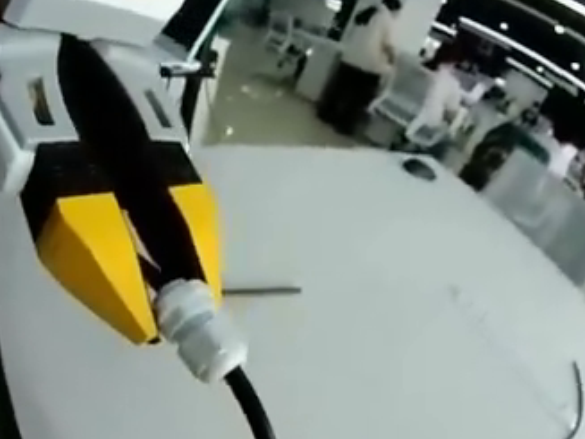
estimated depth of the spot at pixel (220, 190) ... 0.557 meters
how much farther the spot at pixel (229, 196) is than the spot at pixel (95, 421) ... 0.327 meters
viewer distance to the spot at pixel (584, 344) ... 0.605 meters
